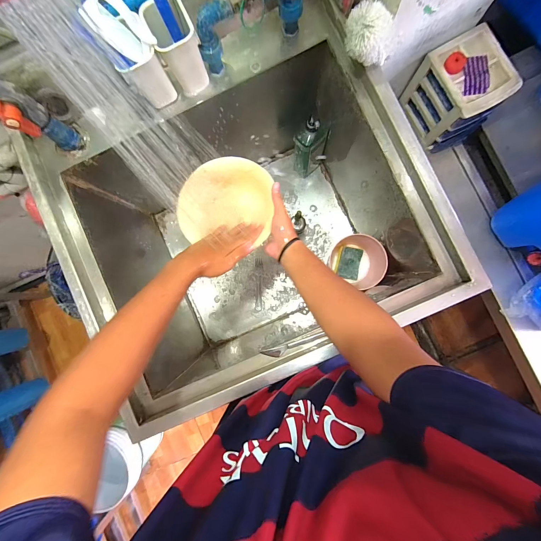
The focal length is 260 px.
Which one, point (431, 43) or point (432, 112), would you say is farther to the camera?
point (432, 112)

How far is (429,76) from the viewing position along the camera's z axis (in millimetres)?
586

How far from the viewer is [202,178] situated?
1.758 feet

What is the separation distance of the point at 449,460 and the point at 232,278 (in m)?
0.756

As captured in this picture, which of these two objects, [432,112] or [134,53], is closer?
[134,53]

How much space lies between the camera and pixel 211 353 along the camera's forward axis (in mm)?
864

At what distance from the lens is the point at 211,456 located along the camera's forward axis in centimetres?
29.3

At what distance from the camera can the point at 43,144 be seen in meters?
0.560

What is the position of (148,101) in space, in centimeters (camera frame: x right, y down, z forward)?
(-23.9, -33.1, 51.3)

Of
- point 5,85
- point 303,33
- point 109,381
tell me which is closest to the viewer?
point 109,381

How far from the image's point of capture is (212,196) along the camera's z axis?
55.2 centimetres

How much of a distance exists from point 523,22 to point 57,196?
126.0 cm

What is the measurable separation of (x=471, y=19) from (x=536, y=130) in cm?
36.7

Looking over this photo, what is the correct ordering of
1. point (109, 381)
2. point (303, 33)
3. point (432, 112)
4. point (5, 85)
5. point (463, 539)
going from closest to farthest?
point (463, 539) → point (109, 381) → point (5, 85) → point (303, 33) → point (432, 112)

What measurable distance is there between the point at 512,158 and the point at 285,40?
26.70 inches

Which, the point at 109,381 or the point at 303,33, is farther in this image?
the point at 303,33

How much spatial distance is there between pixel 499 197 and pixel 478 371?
93.6 cm

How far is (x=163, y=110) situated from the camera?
21.12 inches

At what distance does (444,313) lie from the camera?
1234 mm

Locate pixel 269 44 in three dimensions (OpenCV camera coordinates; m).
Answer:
(-0.002, -0.476, 0.550)

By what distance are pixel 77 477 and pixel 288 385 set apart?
26.6 cm

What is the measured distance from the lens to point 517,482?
0.497ft

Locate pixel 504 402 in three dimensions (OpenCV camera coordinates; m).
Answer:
(0.200, 0.112, 0.223)
